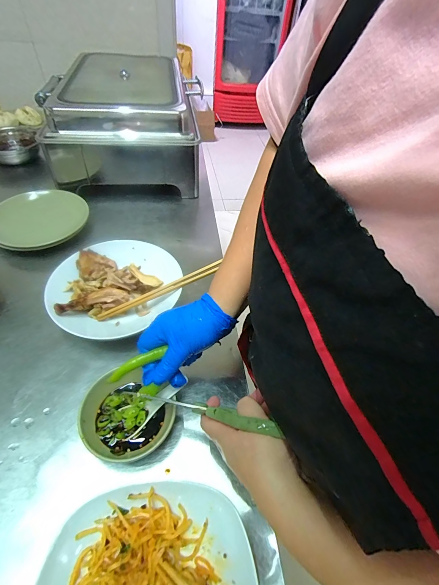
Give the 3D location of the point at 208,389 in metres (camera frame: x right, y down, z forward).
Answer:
(-0.016, 0.145, 0.429)

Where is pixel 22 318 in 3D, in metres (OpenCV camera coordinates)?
(-0.333, 0.043, 0.485)

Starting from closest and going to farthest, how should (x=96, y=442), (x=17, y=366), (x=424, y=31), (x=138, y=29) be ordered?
1. (x=424, y=31)
2. (x=96, y=442)
3. (x=17, y=366)
4. (x=138, y=29)

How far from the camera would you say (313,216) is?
6.33 inches

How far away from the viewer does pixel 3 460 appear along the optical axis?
35.4cm

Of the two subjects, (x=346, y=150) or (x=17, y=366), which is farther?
(x=17, y=366)

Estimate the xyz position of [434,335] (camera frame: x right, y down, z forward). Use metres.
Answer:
(0.085, 0.017, 0.114)

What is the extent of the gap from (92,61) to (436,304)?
1.069 metres

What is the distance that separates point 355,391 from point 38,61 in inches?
72.51

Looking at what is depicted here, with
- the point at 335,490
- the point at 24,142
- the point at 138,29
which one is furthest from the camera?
the point at 138,29

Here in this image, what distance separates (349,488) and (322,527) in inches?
3.05

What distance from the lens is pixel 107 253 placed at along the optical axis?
53.1cm

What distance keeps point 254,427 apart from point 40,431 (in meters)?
0.299

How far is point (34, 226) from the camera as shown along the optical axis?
1.945 feet

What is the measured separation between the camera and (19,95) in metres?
1.432

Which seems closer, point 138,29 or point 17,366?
point 17,366

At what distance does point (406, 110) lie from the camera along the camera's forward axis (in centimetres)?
12.9

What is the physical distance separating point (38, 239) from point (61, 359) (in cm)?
27.1

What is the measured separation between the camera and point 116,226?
2.145ft

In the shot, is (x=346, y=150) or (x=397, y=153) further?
(x=346, y=150)

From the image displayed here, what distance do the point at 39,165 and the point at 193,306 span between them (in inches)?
29.69

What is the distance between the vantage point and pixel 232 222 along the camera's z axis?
6.819 feet

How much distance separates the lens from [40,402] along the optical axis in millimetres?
402
